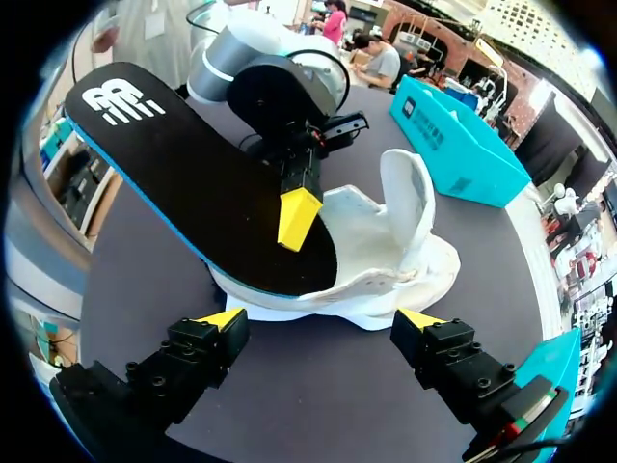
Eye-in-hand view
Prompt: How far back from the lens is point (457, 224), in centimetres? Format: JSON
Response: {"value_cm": 33.1}

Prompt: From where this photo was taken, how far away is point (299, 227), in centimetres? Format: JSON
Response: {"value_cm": 13.5}

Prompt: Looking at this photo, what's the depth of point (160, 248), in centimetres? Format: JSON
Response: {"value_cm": 20.9}

